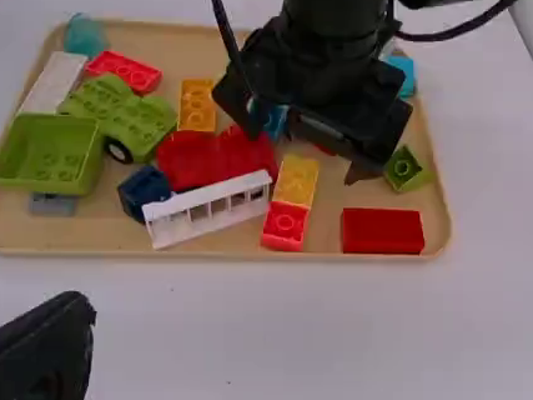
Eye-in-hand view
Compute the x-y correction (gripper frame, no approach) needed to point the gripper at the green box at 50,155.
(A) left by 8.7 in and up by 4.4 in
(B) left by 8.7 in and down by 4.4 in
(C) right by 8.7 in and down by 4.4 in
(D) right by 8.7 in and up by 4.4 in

B

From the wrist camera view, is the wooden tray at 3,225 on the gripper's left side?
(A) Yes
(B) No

A

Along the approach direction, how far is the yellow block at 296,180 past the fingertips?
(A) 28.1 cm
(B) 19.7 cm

A

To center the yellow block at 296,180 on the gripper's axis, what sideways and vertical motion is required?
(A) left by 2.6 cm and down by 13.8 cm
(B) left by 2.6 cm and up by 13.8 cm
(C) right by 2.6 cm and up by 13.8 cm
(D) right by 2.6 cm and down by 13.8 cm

A

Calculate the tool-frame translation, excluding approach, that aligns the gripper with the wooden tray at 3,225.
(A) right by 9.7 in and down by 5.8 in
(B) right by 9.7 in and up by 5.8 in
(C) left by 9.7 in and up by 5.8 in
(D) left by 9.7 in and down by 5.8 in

D

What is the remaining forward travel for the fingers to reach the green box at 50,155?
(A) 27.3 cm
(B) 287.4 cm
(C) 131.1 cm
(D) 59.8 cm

A

